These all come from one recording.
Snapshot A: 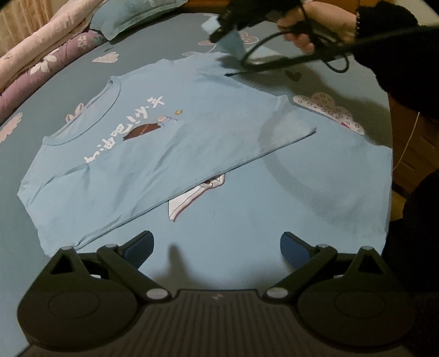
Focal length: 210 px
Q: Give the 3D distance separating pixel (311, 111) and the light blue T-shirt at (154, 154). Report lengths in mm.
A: approx. 247 millimeters
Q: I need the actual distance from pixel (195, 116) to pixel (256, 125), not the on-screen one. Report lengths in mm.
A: approx. 88 millimeters
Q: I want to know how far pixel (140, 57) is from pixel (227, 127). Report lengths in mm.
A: approx. 380 millimeters
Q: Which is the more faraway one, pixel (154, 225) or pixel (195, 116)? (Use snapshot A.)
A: pixel (195, 116)
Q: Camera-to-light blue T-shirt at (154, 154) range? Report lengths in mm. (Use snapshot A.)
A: approx. 243 millimeters
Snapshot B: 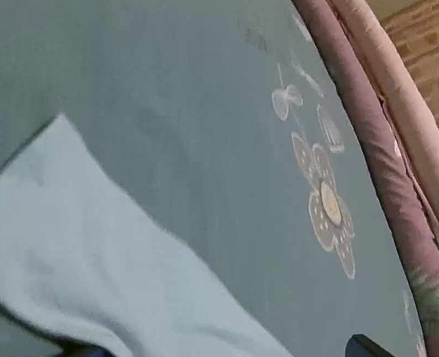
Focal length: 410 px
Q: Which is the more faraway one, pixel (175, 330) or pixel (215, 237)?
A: pixel (215, 237)
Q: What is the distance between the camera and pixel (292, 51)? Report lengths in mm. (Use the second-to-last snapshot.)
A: approx. 409 millimeters
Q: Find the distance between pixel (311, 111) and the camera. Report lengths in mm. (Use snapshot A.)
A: approx. 288 millimeters
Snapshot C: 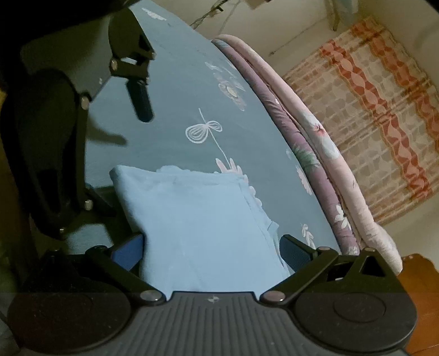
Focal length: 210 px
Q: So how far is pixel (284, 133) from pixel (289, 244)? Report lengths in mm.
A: approx. 1000 millimeters
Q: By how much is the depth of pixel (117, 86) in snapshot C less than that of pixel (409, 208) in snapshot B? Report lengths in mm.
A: 591 millimeters
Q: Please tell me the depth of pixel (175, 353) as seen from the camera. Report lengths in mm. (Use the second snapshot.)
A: approx. 163 millimeters
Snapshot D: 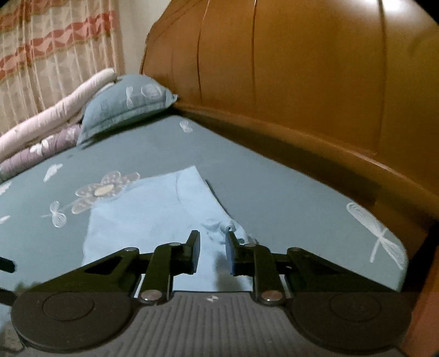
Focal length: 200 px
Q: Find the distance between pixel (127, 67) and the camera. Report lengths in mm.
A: approx. 1999 millimeters
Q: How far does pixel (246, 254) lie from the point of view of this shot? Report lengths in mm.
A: approx. 97 millimeters
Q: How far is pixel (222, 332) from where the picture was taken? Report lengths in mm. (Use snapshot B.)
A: approx. 194 millimeters
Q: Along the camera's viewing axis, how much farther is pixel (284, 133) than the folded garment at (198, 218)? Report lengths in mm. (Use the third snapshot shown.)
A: approx. 800 millimeters
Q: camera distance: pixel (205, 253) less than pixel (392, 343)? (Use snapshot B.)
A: yes
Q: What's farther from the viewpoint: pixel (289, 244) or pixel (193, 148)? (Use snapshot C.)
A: pixel (193, 148)
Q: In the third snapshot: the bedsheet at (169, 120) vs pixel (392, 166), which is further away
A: pixel (392, 166)
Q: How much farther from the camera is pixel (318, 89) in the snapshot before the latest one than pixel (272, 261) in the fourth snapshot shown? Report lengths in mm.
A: 2222 millimeters
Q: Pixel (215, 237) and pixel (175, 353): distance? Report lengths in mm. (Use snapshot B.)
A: approx. 80 millimeters
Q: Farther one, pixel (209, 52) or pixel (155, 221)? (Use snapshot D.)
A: pixel (209, 52)
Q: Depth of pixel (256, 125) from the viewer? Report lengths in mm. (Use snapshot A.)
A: approx. 264 millimeters
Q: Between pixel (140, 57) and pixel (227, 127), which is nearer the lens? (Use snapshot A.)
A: pixel (227, 127)
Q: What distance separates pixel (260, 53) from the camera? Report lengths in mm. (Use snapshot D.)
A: approx. 323 millimeters
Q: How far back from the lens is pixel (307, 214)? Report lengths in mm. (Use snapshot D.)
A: approx. 241 millimeters
